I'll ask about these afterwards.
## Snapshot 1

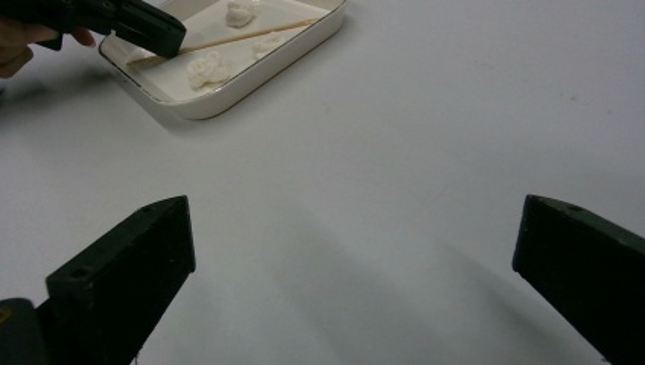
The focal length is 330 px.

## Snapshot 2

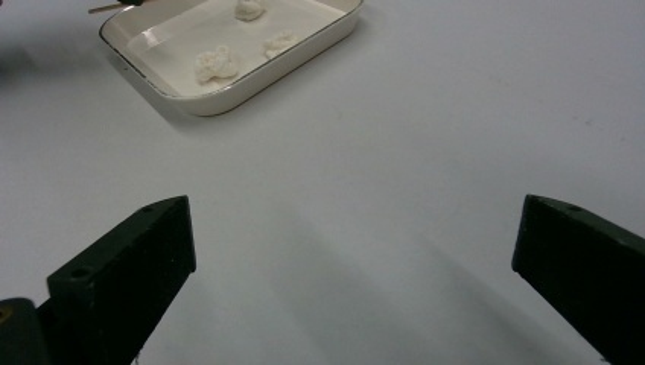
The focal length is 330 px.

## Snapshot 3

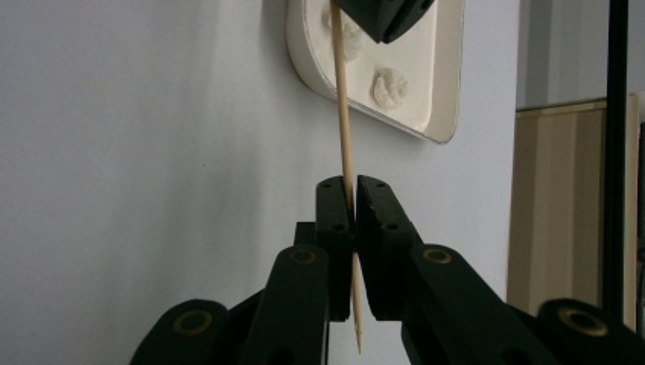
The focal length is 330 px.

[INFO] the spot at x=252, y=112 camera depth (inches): 5.0
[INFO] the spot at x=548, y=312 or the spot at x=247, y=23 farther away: spot at x=247, y=23
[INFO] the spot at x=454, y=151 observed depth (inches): 10.8
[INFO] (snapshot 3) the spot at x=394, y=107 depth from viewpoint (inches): 7.3
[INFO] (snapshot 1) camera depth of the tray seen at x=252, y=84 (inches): 7.7
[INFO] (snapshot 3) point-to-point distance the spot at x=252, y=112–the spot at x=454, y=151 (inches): 7.9
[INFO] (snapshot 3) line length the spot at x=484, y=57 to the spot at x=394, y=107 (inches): 8.1
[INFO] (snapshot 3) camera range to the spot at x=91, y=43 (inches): 3.5
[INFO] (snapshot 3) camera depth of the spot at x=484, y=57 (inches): 13.0
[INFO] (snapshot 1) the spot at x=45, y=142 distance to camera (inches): 8.4
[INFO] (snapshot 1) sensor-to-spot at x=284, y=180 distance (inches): 6.1
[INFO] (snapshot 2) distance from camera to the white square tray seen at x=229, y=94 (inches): 7.0
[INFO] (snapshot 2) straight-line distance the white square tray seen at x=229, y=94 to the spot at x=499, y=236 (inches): 5.7
